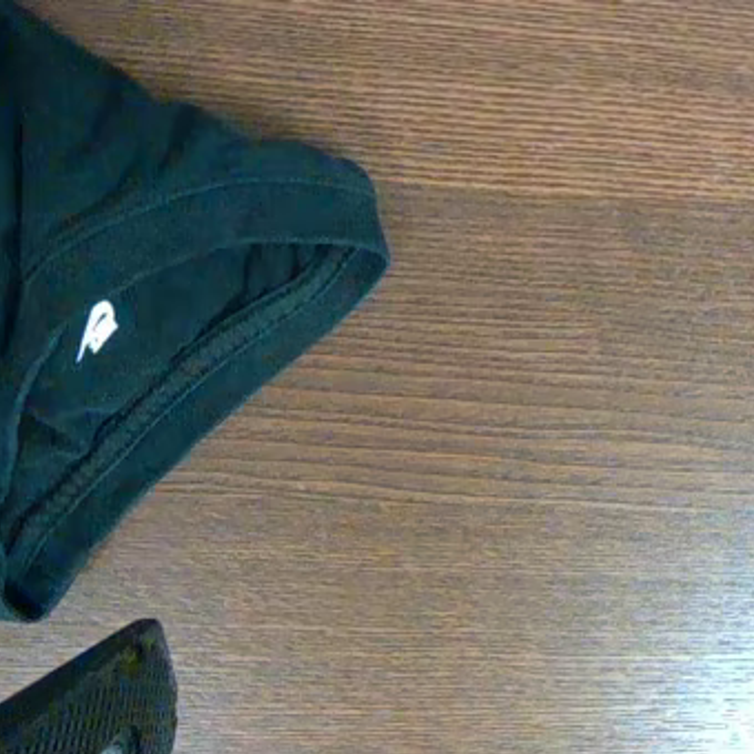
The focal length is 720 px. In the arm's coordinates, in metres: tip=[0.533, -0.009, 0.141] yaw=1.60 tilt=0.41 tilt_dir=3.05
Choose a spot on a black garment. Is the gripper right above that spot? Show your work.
Black garment: pixel (63, 262)
Going straight down, the gripper lands at: (448, 478)
Offset right in the image ~ -0.109 m
Offset up in the image ~ 0.064 m
Image right, in the arm's axes = (cos(yaw), sin(yaw)) = (cos(1.60), sin(1.60)) = (-0.029, 1.000)
Image up, in the arm's axes = (-sin(yaw), cos(yaw)) = (-1.000, -0.029)
Move = offset right * image right + offset up * image up = -0.109 * (-0.029, 1.000) + 0.064 * (-1.000, -0.029) = (-0.061, -0.111) m
Goal = tip + move = (0.533, -0.009) + (-0.061, -0.111) = (0.472, -0.120) m
Distance to move = sqrt((-0.061)**2 + (-0.111)**2) = 0.127 m
Lined up (within 0.02 m)? 0.127 >= 0.02, so no
